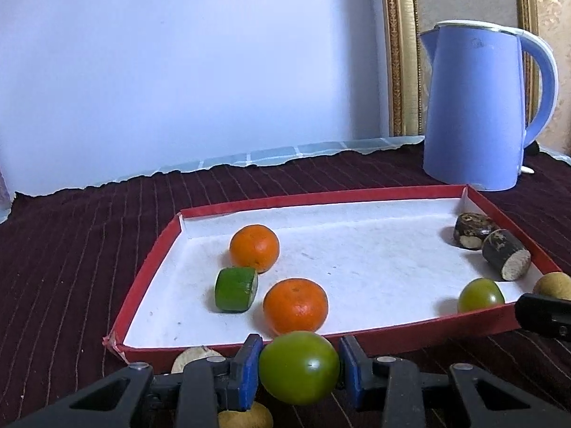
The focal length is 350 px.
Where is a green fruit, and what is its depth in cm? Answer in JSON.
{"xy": [300, 366], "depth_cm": 12.6}
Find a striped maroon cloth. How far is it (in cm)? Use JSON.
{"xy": [14, 341], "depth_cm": 24.4}
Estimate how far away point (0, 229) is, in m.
0.480
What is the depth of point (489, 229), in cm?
30.0
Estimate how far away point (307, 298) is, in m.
0.230
